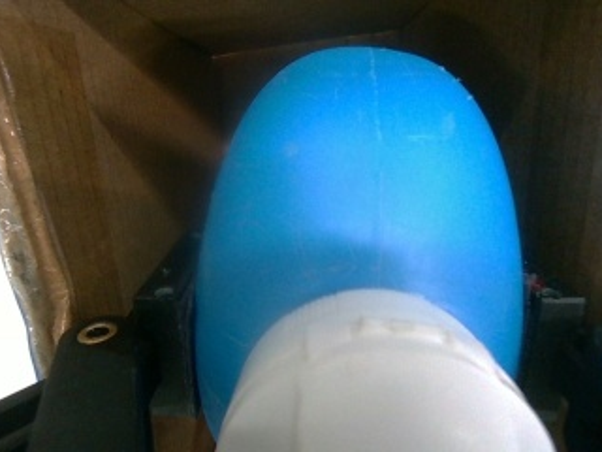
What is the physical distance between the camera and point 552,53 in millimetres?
82

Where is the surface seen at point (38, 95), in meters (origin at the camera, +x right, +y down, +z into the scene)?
(-0.046, -0.023, 0.070)

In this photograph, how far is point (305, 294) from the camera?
0.065 m

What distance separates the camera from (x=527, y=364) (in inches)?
2.95

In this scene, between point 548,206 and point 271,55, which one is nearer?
point 548,206

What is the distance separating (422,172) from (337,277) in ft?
0.068

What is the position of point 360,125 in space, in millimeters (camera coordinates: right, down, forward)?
(9, -15, 63)

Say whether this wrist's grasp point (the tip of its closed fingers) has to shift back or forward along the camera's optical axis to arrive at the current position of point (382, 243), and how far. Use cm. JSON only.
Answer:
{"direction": "back", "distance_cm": 5.1}

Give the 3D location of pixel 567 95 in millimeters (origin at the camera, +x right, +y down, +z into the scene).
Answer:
(52, -26, 80)

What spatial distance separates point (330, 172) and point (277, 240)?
0.044ft

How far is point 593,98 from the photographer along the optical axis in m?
0.072

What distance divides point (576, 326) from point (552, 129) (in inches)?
1.37

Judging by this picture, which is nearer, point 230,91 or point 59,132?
point 59,132

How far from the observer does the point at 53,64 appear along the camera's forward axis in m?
0.063

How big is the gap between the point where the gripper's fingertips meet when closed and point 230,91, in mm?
126

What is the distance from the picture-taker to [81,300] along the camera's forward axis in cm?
6.7

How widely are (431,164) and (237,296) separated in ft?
0.124

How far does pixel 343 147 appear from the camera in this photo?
0.205 feet

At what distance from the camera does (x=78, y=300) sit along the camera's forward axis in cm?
6.6

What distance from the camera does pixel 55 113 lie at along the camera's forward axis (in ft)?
0.207

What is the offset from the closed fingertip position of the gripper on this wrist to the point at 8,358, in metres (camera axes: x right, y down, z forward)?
(-0.206, 0.082, 0.158)

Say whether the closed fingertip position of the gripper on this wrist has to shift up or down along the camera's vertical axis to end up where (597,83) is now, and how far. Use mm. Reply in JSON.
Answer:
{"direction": "up", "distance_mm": 32}

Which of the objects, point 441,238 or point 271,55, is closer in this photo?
point 441,238

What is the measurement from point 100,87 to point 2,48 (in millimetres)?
16
